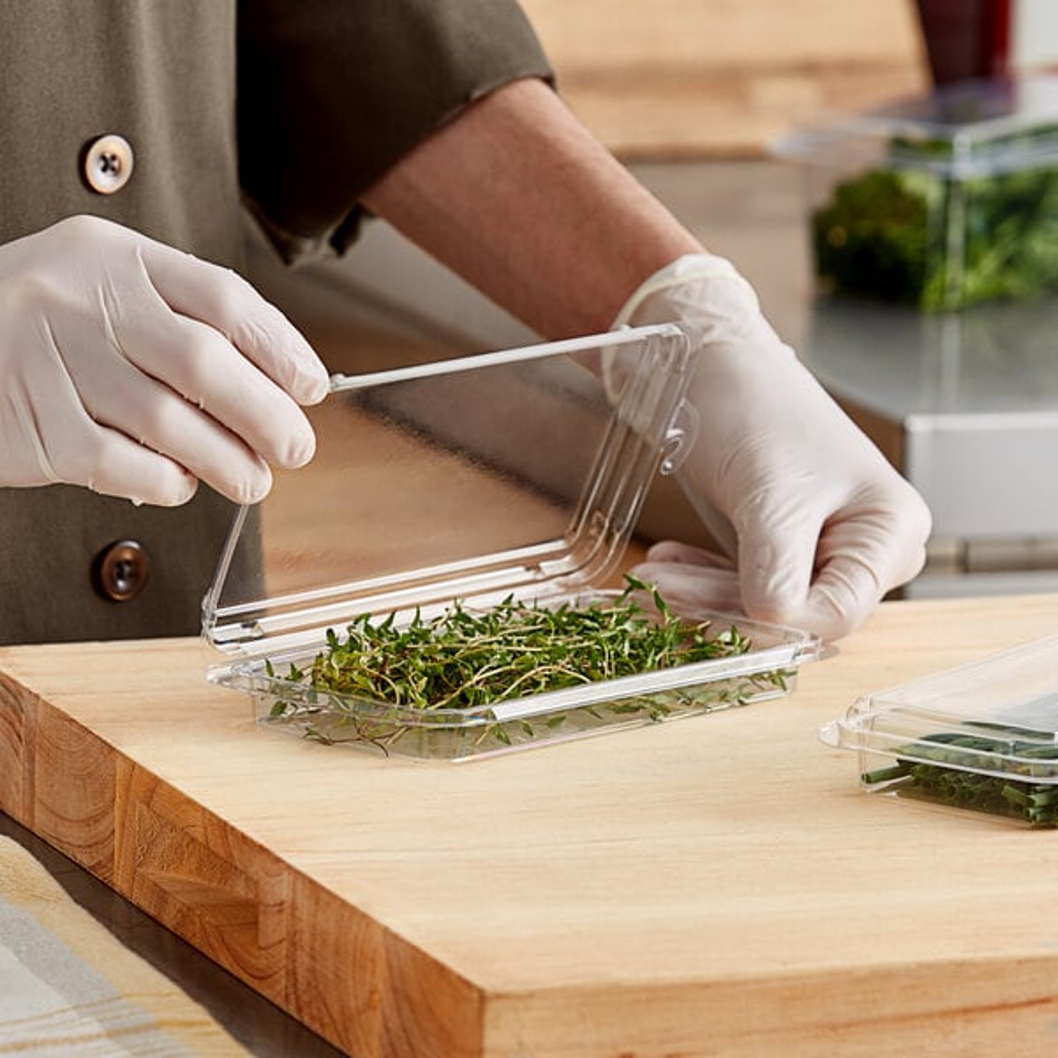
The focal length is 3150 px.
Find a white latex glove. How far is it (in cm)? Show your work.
Position in the image: (774, 469)
Endpoints: (676, 261), (849, 628)
Size in pixels = sqrt((849 - 676)^2 + (628 - 261)^2) = 406 px
Actual size ≈ 13.0 cm
Distance from the camera = focal length * actual size / size in pixels = 3150 * 13.0 / 406 = 100.9 cm
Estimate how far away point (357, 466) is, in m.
0.897
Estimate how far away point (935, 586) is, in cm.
131.8
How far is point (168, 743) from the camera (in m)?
0.859
